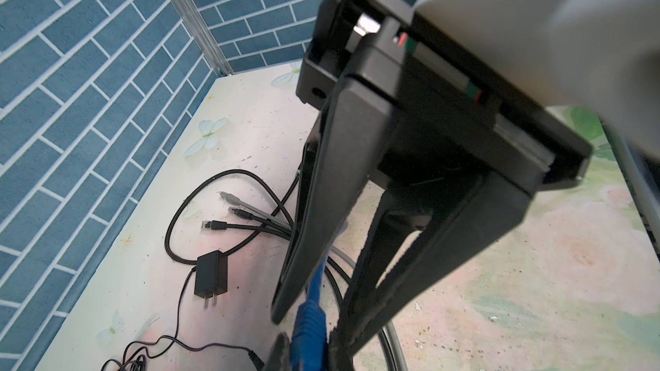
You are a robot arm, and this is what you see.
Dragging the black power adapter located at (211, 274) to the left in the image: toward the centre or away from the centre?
away from the centre

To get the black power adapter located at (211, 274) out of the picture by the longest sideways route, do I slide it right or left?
right

